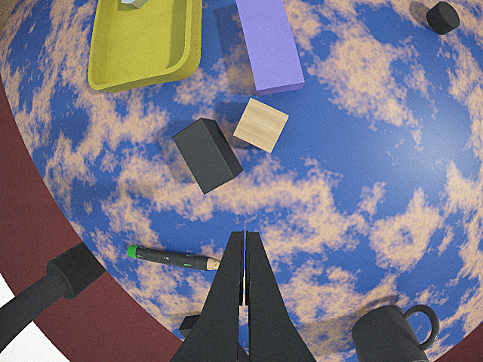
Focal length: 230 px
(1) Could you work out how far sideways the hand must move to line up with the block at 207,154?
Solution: left by 3.0 centimetres
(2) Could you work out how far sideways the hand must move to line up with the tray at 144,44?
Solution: left by 11.5 centimetres
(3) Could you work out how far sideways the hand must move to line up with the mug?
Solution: right by 17.1 centimetres
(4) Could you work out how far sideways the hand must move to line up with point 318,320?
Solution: right by 9.8 centimetres
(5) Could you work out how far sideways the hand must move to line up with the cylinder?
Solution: right by 20.9 centimetres
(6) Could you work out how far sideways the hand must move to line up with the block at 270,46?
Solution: right by 2.1 centimetres
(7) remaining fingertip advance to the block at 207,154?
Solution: 7.3 centimetres
